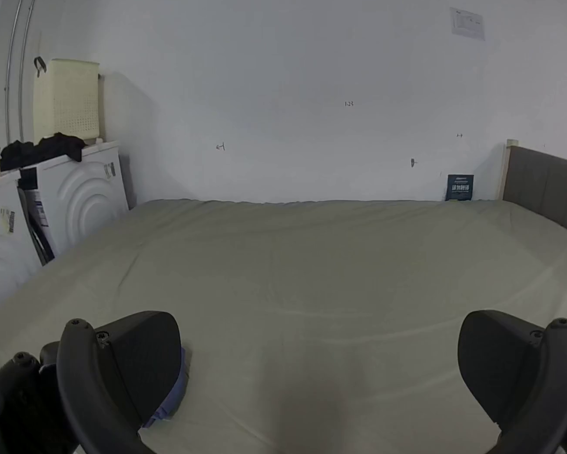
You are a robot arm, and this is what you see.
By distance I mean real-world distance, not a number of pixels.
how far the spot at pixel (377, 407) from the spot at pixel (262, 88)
1.221 m.
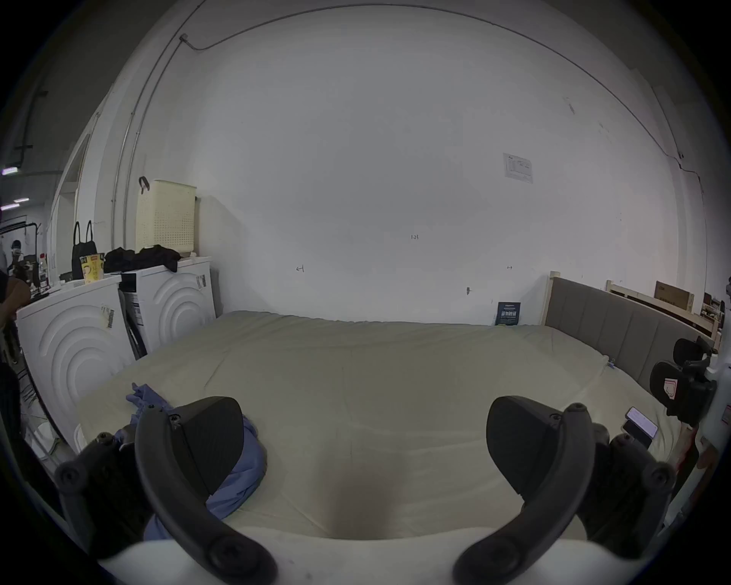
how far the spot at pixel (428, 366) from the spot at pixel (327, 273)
0.758 m.
